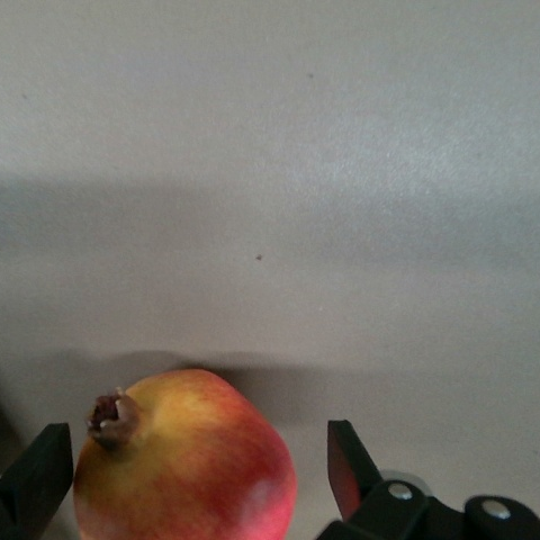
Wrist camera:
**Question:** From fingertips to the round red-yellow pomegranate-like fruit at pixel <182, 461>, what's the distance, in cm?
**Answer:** 3.4 centimetres.

